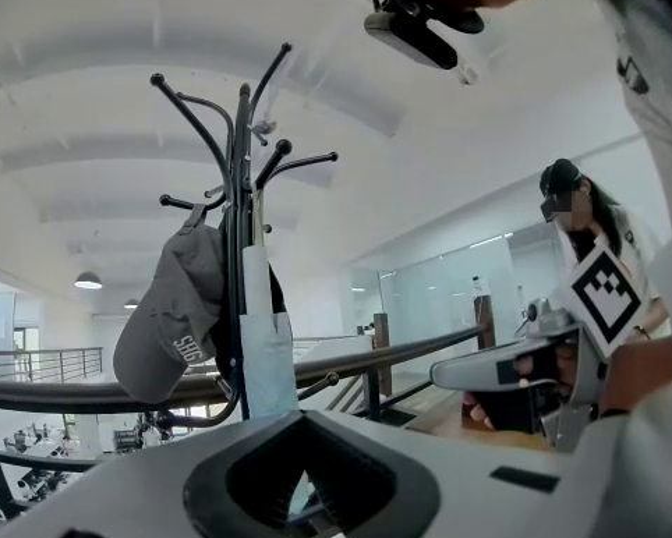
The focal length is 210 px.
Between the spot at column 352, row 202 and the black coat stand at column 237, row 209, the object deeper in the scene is the spot at column 352, row 202.
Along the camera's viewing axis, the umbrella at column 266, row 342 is 0.206 m out.
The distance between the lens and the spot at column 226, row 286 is 0.275 m.
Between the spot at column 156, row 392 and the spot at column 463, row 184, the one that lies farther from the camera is the spot at column 463, row 184.
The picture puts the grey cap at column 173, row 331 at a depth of 0.194 m.
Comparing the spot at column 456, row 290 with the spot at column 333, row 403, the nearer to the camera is the spot at column 333, row 403.
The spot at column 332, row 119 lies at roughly 2.470 m from the camera.
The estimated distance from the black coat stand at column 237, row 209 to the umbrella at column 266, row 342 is 0.225 m.
